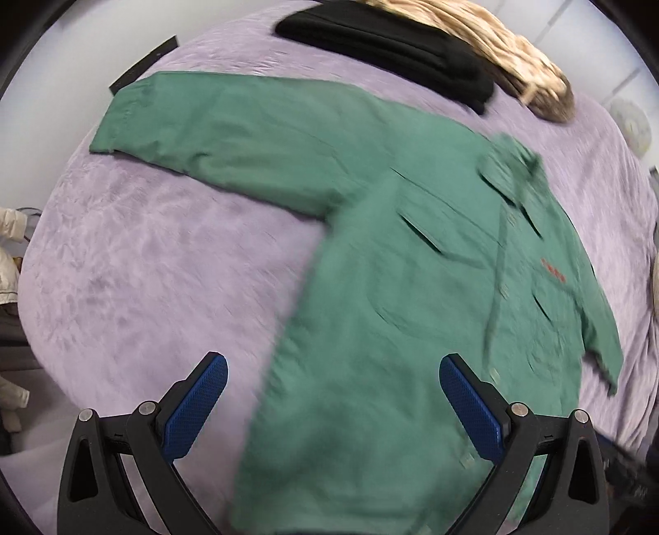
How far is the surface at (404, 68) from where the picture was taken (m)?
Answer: 0.320 m
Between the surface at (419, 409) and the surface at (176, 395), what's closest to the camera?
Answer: the surface at (176, 395)
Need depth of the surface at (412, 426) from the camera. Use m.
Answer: 0.225 m
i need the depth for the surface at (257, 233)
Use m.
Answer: 0.247 m
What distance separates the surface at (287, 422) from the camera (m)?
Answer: 0.213 m
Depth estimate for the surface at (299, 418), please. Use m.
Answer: 0.216 m
